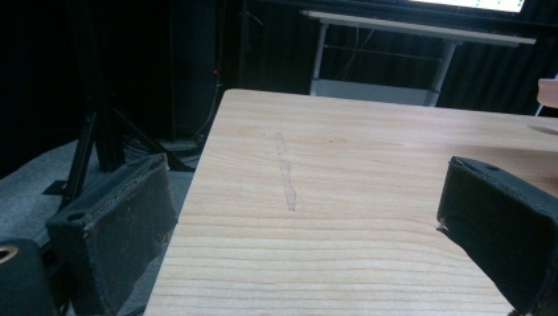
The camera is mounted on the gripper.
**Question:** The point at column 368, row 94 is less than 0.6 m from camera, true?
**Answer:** no

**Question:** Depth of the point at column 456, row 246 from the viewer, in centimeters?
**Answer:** Close to 19.7 cm.

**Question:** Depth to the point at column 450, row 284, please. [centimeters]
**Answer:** The camera is 16.9 cm from the point at column 450, row 284.

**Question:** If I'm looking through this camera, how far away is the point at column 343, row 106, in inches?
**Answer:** Close to 18.0 in.

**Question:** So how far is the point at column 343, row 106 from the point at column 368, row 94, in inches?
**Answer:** ~39.5 in

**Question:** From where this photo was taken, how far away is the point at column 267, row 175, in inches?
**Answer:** It's about 10.0 in away.

